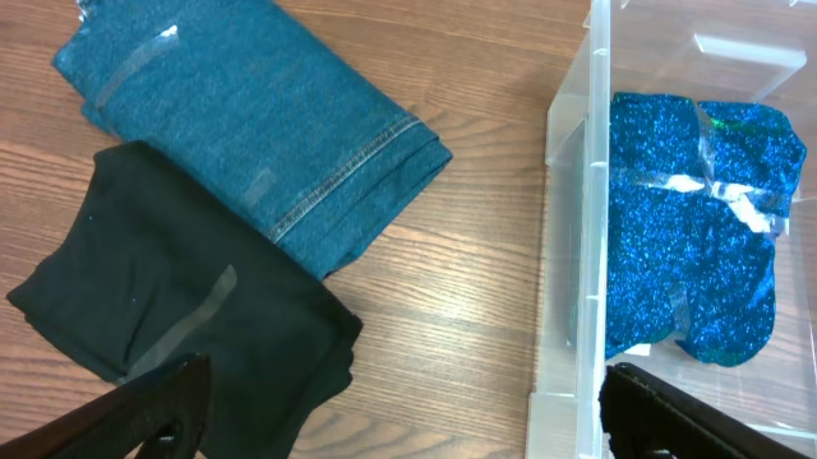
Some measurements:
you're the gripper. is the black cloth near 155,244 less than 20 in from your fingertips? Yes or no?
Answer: yes
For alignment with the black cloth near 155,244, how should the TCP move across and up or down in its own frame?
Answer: left 7.3 in; down 2.7 in
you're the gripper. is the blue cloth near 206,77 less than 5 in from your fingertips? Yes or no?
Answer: no
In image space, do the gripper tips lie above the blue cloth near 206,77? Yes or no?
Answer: no
